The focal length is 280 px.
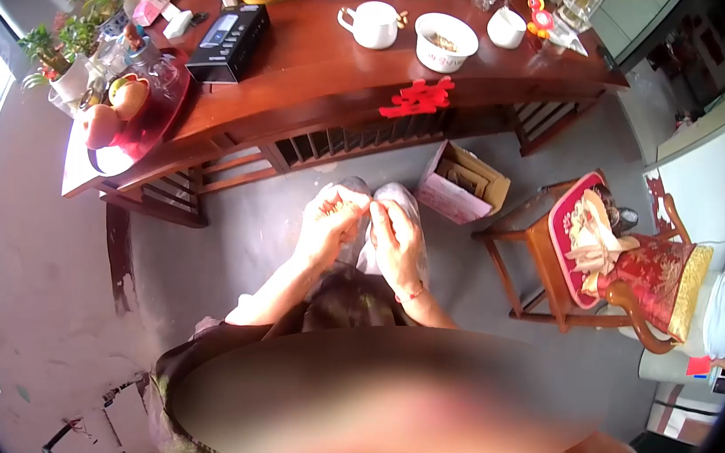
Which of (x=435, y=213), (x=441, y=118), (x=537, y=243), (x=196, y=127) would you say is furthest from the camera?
(x=435, y=213)

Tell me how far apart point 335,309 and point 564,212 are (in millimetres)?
788

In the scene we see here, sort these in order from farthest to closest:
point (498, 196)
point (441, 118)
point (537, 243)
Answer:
point (441, 118) → point (498, 196) → point (537, 243)

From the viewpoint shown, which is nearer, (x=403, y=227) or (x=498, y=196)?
(x=403, y=227)

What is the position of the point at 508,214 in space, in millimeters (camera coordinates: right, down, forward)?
(676, -46, 1139)

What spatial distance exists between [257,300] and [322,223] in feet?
0.51

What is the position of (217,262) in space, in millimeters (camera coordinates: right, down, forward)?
(-617, 163, 1055)

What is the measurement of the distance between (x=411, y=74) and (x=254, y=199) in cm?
87.2

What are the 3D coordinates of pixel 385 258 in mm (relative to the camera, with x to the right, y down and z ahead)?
(30, 42, 357)

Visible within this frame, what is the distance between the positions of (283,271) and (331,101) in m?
0.39

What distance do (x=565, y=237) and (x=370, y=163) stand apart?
823 mm

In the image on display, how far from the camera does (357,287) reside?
42.5cm

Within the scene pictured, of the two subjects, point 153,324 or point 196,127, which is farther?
point 153,324

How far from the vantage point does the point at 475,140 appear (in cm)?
123.2

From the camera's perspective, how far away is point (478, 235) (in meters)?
1.10

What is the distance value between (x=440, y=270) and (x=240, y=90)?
3.397 feet

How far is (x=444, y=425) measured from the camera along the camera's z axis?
246 millimetres

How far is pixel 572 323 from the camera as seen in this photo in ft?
2.16

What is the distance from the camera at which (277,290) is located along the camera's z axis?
0.36 meters

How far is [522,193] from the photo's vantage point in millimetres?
1188

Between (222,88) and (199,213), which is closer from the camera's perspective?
(222,88)

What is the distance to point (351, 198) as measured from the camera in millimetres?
366

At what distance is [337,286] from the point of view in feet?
1.37
